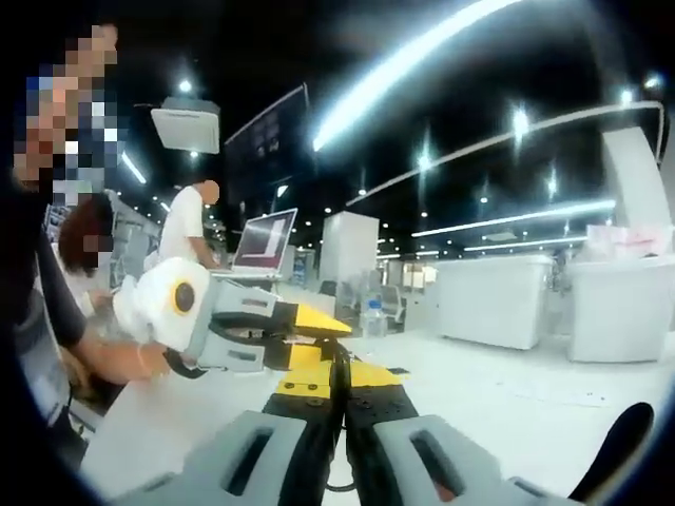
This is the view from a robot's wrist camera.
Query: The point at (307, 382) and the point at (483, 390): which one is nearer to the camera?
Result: point at (307, 382)
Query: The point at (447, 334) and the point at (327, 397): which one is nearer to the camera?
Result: point at (327, 397)
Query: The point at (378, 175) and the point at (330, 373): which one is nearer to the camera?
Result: point at (330, 373)
